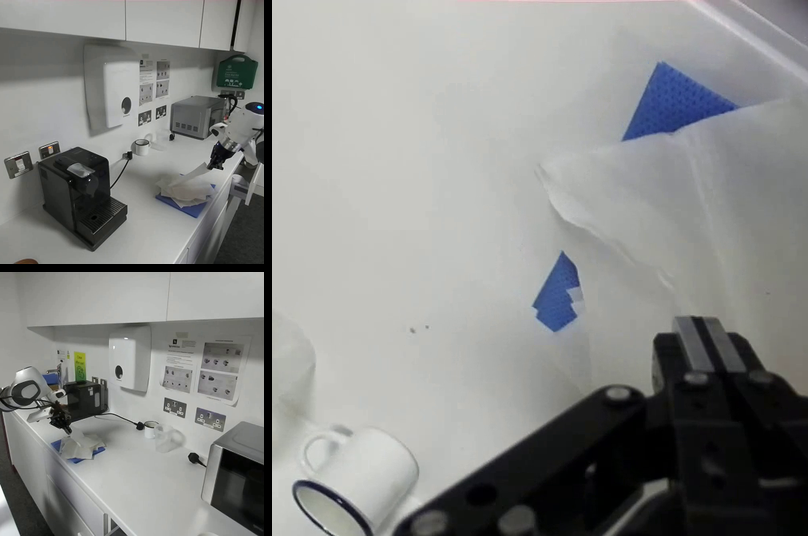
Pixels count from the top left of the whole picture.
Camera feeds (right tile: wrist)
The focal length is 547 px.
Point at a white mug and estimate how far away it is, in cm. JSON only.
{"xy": [362, 479], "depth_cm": 51.3}
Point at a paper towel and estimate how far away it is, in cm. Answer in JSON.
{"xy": [773, 199], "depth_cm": 25.6}
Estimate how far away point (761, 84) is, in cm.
24.1
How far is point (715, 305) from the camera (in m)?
0.298
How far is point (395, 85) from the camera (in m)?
0.318
